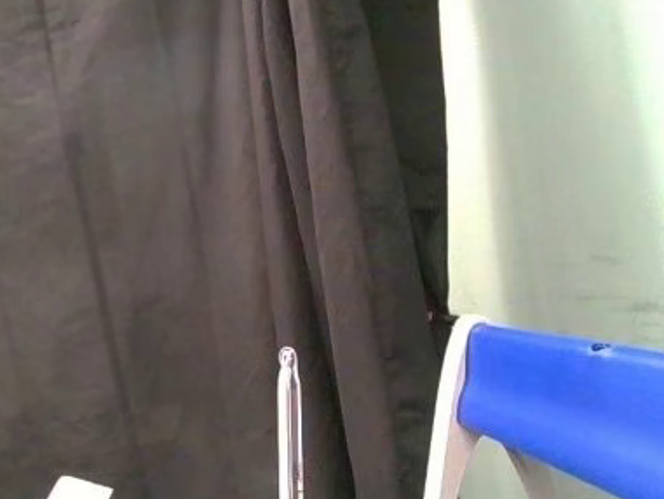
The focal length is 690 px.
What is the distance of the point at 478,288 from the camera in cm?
132.5

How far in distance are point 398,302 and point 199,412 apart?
0.448m

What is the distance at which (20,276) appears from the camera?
1.133m

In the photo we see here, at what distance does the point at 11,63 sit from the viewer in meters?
1.134

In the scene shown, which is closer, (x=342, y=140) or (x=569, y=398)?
(x=569, y=398)

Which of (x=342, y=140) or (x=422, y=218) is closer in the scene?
(x=342, y=140)

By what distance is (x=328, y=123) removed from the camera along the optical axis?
87.6 centimetres

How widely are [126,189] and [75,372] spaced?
1.077 ft

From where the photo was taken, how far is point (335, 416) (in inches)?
37.88

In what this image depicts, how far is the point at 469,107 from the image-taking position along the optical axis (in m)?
1.254

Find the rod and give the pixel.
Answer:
(290, 466)

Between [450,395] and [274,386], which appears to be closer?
[450,395]

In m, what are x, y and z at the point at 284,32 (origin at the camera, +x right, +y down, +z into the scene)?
(-0.065, -0.292, 0.940)

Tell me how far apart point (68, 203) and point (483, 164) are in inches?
28.32

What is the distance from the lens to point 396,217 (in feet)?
2.940

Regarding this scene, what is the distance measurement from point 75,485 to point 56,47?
103.8 cm

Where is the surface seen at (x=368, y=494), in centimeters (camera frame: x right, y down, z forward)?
(4.6, 31.2, 86.8)

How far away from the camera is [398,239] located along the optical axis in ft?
2.932
